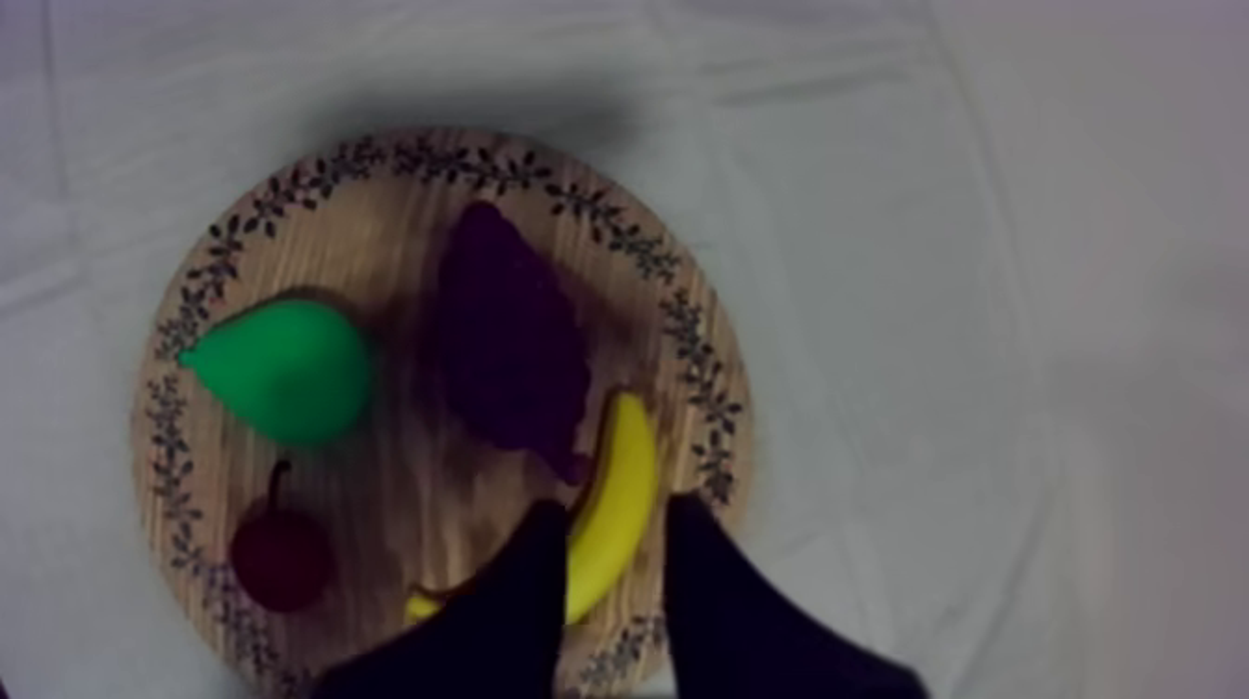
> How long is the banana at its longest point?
close to 9.9cm
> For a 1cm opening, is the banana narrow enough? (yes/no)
No
